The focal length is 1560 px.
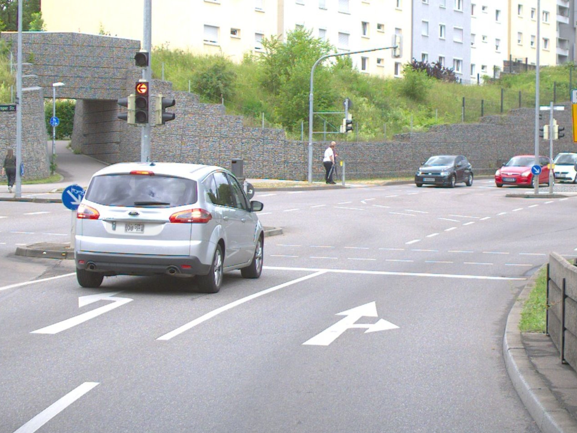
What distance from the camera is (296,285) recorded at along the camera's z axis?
21.8 meters

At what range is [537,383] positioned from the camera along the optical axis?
11.5m

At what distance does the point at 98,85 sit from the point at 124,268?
5507 cm

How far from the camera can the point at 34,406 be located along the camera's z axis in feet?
34.5

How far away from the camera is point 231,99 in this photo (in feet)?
241

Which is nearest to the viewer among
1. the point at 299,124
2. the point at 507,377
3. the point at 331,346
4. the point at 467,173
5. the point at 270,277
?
the point at 507,377

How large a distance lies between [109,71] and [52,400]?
6382 centimetres

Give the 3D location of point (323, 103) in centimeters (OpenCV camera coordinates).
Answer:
(163, -532, 7346)

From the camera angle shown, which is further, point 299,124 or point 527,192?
point 299,124

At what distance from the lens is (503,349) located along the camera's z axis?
14.6 metres

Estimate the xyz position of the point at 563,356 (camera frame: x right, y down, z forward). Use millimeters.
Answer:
(2334, 1182, 13230)

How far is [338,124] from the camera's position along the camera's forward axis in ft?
243

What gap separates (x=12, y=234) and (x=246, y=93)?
43.1 m

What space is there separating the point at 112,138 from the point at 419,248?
46.4m

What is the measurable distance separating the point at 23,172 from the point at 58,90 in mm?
16832

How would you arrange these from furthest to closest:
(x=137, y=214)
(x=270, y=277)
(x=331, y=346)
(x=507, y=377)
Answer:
(x=270, y=277)
(x=137, y=214)
(x=331, y=346)
(x=507, y=377)

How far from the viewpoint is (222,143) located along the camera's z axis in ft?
232

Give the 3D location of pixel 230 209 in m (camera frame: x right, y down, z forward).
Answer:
(-0.74, -0.08, 19.88)

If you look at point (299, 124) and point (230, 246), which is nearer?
point (230, 246)

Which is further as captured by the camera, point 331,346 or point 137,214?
point 137,214

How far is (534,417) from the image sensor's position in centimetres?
1054

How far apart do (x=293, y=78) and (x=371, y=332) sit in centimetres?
6320

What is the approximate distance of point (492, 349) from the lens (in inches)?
577
